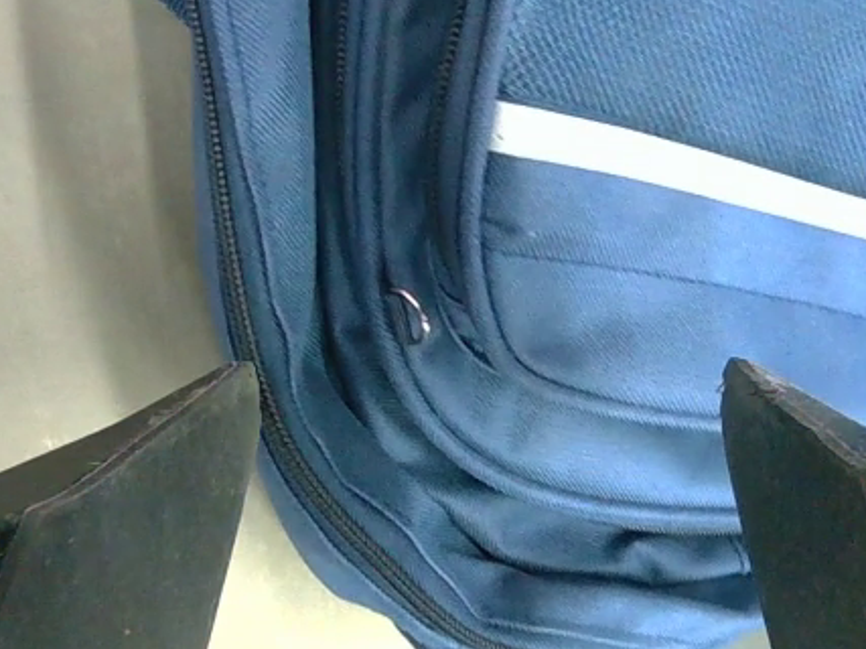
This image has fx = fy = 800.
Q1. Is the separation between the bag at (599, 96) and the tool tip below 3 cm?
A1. no

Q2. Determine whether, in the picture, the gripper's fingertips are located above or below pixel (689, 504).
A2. above

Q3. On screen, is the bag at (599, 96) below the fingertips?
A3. no

